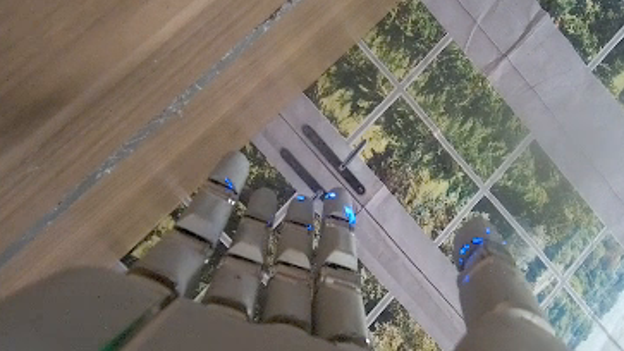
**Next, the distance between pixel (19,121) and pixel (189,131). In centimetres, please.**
17.1 cm

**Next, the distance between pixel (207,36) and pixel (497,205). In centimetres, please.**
49.6 cm

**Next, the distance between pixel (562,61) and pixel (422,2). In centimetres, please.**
24.9 cm

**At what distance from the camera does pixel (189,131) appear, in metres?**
0.364 m

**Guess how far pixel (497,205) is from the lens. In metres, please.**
0.583 m

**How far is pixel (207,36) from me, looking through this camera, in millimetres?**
262 mm

